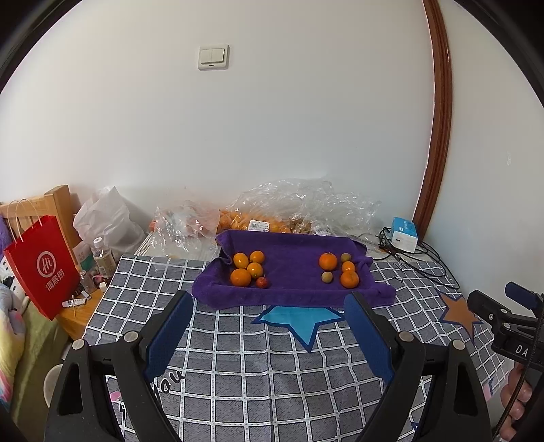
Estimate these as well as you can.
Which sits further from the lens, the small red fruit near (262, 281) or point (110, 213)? point (110, 213)
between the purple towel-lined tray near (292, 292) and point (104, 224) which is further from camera point (104, 224)
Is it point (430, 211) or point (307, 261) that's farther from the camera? point (430, 211)
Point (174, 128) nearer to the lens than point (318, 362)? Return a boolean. False
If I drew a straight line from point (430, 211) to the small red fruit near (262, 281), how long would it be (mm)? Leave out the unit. 711
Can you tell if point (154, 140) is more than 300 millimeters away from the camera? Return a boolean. True
